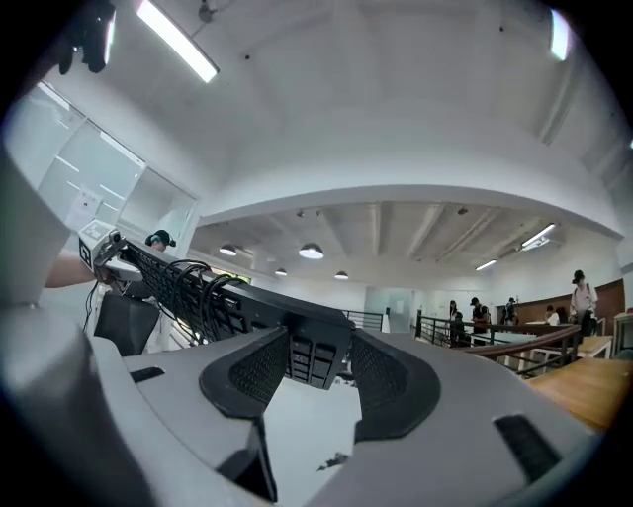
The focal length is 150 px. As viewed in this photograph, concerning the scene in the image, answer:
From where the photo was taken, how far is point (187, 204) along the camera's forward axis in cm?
168.0

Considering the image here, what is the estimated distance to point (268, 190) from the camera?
1.61m

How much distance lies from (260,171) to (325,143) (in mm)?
955

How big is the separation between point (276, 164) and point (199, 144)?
150.1 cm

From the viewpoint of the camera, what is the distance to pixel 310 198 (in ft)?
4.67

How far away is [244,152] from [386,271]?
671.6 cm

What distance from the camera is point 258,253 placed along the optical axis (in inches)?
193.45

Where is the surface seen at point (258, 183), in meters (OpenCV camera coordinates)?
(-0.791, -0.888, 1.737)

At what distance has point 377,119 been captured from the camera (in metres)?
1.41

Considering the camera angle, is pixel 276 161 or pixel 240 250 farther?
pixel 240 250

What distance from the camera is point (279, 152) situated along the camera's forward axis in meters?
1.83

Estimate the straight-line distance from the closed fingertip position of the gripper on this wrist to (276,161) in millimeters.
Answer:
2178

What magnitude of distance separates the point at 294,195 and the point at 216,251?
4.27m

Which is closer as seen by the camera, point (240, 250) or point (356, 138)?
point (356, 138)

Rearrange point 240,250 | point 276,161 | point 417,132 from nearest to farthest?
1. point 417,132
2. point 276,161
3. point 240,250

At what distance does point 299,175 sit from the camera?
1.54 meters

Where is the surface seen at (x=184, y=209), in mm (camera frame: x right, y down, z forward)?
(-1951, -618, 1652)

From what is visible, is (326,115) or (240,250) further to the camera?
(240,250)

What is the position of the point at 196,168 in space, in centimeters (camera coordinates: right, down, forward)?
(-190.3, -128.6, 171.0)

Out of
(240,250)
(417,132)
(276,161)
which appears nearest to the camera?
(417,132)

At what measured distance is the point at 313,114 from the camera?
164.0 centimetres

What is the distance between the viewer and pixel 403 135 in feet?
4.25

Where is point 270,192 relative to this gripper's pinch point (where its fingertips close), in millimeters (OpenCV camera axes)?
(-556, -735, 1471)

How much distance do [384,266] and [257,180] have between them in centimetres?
633.5

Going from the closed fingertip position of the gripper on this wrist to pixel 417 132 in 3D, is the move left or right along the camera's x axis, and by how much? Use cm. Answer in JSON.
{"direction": "right", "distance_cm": 114.1}

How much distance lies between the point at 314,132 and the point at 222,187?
65.63 inches
